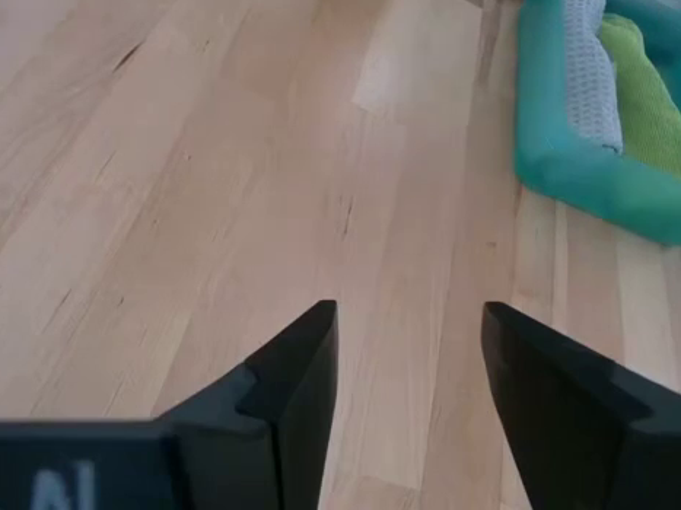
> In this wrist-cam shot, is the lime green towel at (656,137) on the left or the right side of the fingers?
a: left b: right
b
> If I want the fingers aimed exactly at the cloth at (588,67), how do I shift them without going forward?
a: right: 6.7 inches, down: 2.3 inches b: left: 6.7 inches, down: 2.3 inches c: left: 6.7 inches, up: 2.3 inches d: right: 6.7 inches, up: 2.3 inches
d
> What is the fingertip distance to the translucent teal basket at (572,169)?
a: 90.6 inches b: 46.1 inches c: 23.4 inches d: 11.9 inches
d
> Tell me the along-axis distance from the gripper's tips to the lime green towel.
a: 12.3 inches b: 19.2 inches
a
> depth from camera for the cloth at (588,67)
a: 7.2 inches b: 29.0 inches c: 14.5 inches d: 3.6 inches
c
